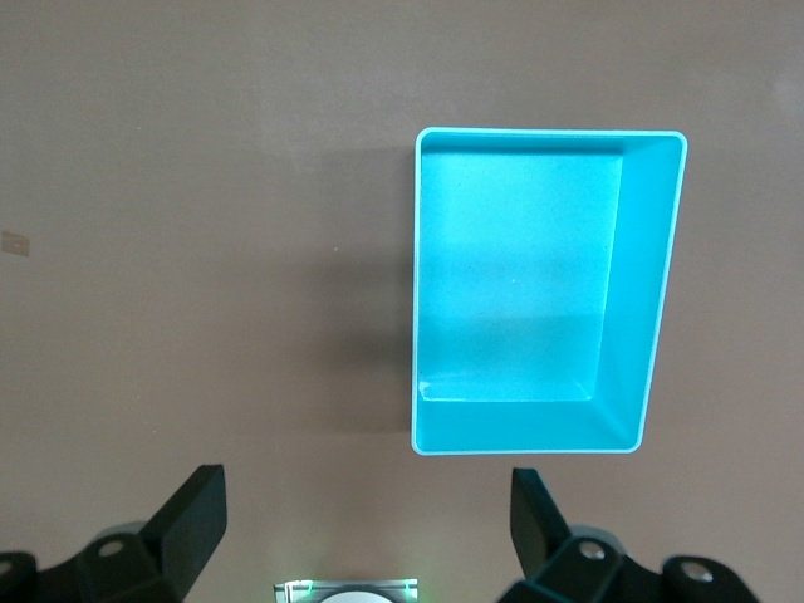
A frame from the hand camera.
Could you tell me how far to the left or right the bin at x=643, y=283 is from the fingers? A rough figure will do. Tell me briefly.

Estimate: 25 cm right.

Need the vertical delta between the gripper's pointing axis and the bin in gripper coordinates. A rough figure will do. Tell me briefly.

Just 4 cm up.

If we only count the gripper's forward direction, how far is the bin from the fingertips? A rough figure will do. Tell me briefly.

Roughly 33 cm.

